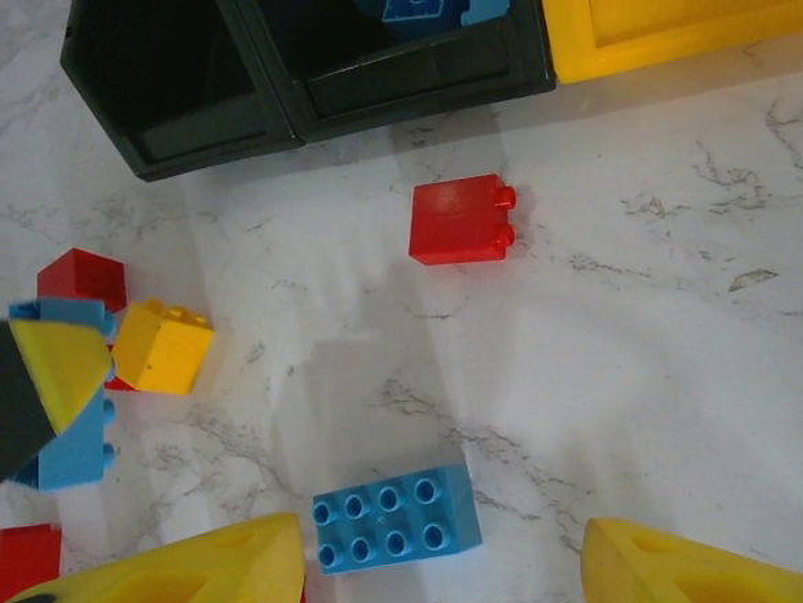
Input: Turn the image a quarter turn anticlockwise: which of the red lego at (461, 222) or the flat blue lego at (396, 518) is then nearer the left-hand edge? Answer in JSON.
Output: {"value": "the red lego"}
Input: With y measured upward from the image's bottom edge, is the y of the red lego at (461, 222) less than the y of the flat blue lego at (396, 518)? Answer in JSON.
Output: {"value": "no"}
